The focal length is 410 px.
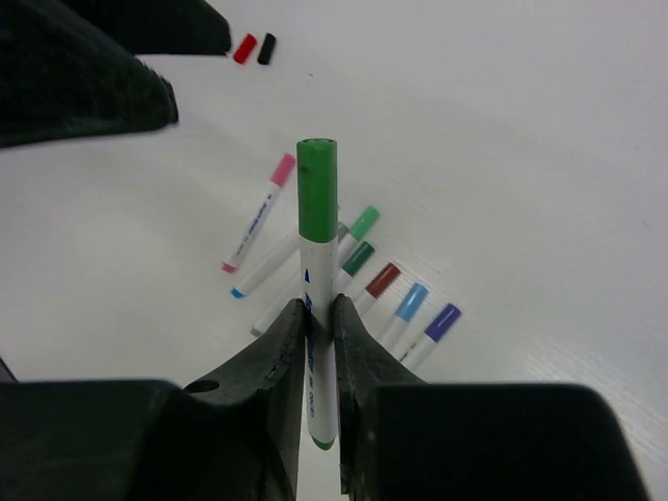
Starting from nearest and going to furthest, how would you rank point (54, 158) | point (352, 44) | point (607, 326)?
point (607, 326), point (352, 44), point (54, 158)

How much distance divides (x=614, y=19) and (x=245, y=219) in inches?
13.90

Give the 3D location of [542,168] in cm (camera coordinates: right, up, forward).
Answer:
(16.2, 6.7, 32.1)

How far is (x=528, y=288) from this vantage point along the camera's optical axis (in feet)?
0.998

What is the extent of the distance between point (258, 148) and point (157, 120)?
0.293m

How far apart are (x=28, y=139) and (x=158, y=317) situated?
1.001 ft

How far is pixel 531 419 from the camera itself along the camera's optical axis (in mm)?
32

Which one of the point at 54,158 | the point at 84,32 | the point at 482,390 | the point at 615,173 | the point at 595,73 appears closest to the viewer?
the point at 482,390

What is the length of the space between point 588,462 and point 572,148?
1.135ft

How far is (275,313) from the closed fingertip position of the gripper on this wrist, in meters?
0.206

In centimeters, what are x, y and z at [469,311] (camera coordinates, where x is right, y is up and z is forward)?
(10.1, -4.4, 31.2)

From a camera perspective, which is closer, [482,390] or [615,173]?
[482,390]

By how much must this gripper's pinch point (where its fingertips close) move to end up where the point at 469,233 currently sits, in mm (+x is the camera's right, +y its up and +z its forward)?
(110, 35, 176)

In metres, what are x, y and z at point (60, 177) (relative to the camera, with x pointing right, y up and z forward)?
(-0.315, 0.086, 0.466)

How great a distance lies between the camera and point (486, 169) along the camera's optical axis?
1.093 feet

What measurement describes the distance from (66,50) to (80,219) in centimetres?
40.0

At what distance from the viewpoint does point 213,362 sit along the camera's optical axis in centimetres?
35.9

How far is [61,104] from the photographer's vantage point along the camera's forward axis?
0.108 m

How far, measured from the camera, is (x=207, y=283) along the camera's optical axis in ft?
1.246

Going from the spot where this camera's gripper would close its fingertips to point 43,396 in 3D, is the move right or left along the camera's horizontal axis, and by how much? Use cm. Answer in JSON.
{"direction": "left", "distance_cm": 1.9}

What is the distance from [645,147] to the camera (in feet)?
0.998

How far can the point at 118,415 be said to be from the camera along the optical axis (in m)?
0.032

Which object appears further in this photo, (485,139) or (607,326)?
(485,139)

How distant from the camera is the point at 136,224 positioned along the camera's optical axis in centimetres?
41.9

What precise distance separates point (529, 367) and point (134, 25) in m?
0.310

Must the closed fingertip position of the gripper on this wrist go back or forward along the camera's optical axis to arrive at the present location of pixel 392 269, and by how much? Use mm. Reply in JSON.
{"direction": "forward", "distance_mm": 183}

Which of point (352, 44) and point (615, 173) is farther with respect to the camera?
point (352, 44)
